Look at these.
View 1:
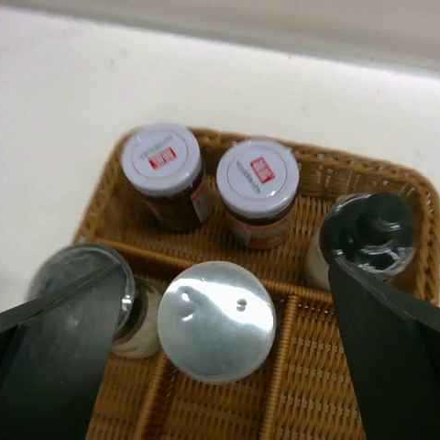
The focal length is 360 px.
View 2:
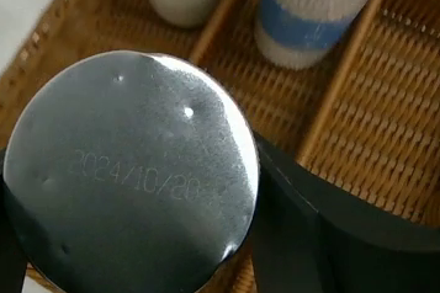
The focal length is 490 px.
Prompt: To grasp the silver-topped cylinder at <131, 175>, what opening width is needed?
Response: 54 mm

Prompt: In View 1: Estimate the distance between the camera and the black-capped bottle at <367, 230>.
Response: 212 mm

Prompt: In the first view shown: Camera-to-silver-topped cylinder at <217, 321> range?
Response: 173 mm

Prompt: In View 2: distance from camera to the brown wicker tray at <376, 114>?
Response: 331 mm

